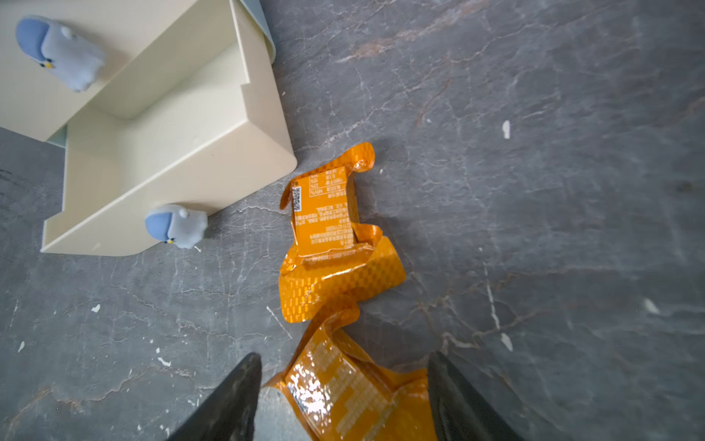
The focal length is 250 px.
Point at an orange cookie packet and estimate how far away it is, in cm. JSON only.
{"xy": [341, 259], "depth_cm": 12.1}
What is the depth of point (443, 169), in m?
0.12
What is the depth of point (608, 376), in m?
0.09
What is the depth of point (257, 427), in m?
0.13
